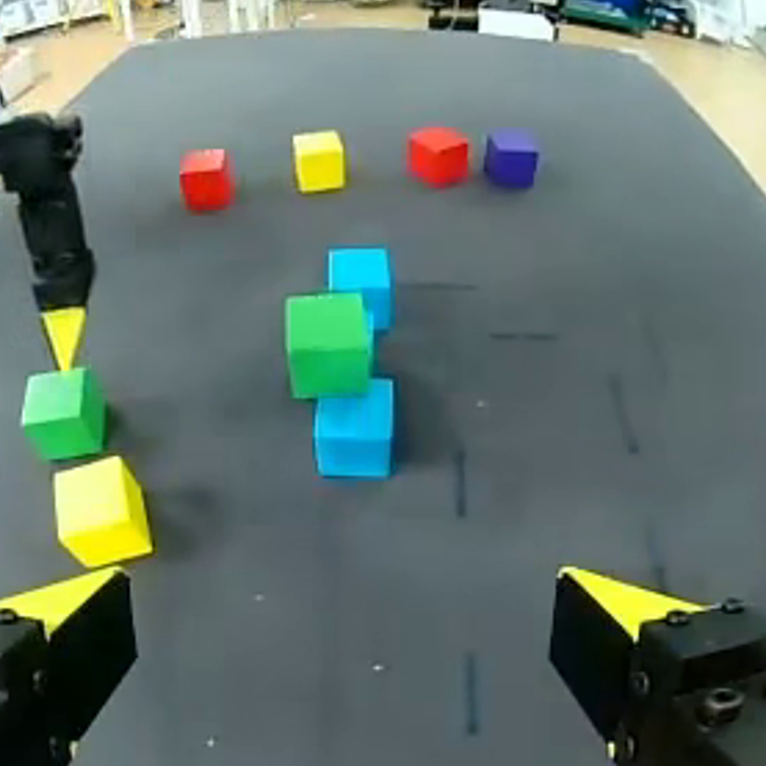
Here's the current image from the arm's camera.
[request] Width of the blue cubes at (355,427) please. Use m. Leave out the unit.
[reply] 0.031
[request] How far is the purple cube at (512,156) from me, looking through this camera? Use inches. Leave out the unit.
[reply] 14.7
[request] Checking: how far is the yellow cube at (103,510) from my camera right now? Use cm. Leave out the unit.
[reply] 19.9
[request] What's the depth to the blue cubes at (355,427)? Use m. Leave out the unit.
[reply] 0.225
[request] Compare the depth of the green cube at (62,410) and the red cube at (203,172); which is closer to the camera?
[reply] green cube
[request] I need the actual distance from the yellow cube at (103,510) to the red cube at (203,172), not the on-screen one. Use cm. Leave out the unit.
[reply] 24.0
